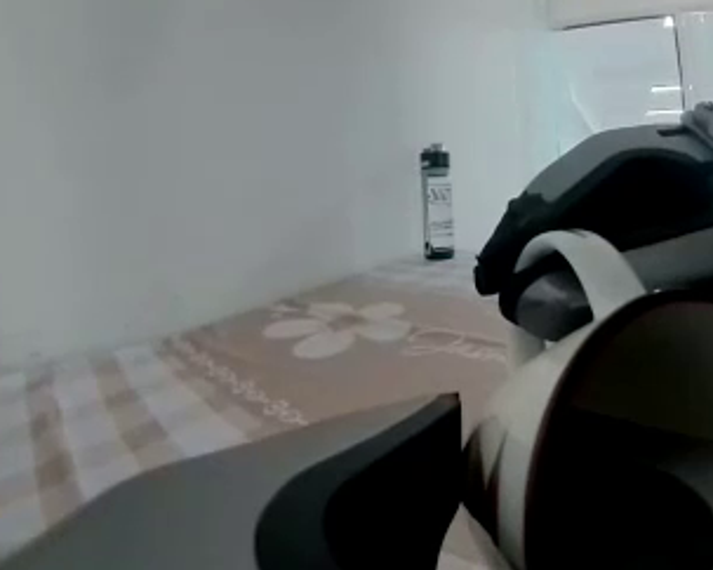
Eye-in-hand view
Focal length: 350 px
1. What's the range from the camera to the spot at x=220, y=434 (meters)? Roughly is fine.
0.26
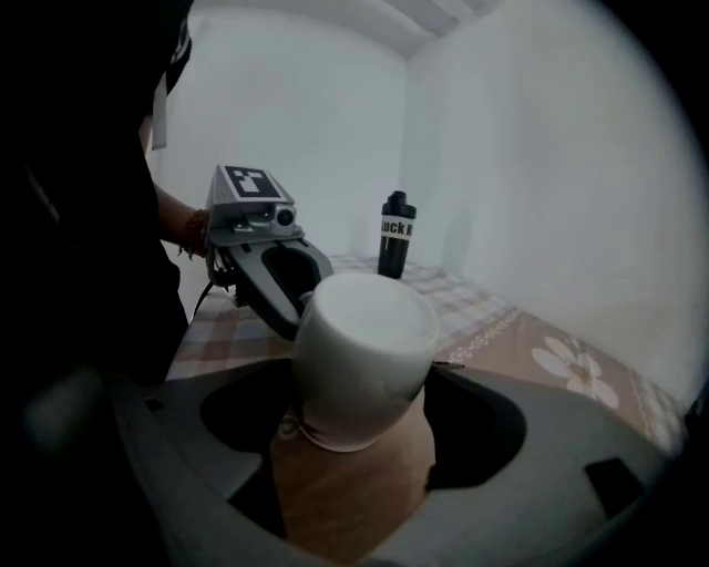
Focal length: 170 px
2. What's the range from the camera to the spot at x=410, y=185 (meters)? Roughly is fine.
0.59
